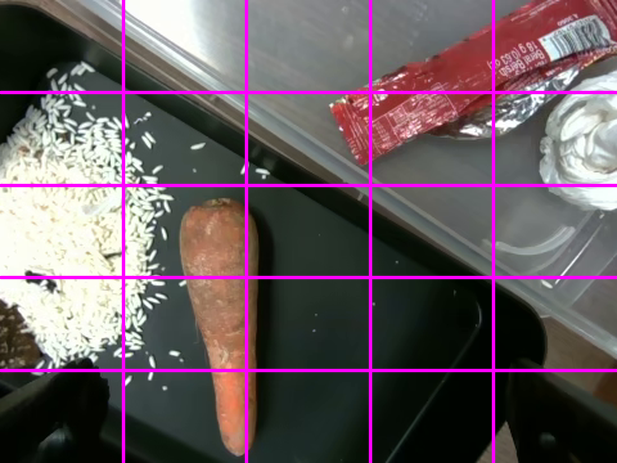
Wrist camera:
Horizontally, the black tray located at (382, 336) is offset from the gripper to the right.
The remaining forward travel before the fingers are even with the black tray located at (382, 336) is 9.9 cm.
